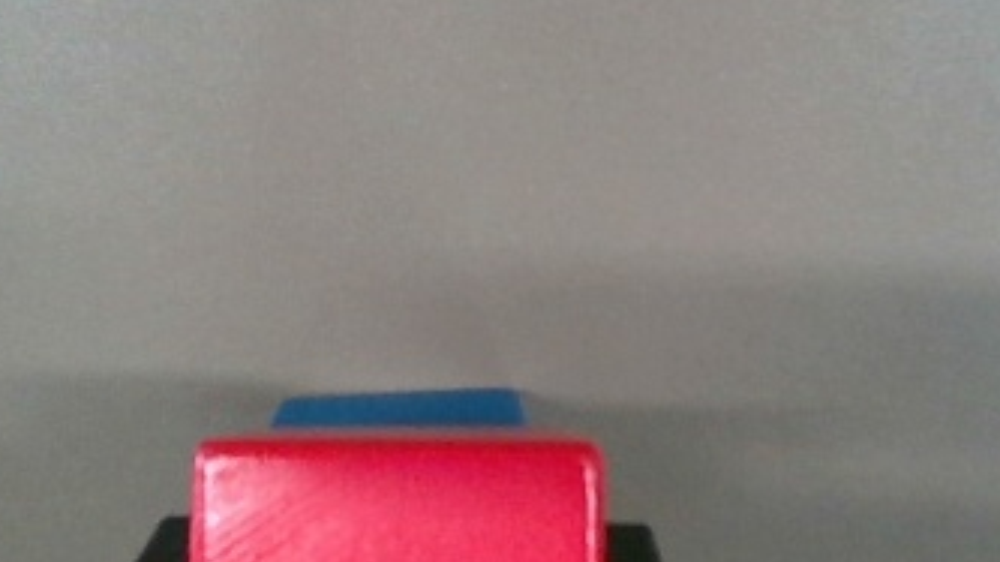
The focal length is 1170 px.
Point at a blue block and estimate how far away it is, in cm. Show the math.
Position in the image: (412, 407)
Edge pixels: (280, 408), (521, 408)
Apparent span = 521 − 280 = 241 px
True span ≈ 4.9 cm
Depth = focal length × true span / apparent span = 1170 × 4.9 / 241 = 23.8 cm
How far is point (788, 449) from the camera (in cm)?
24.7
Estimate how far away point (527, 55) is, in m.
0.242
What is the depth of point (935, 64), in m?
0.246
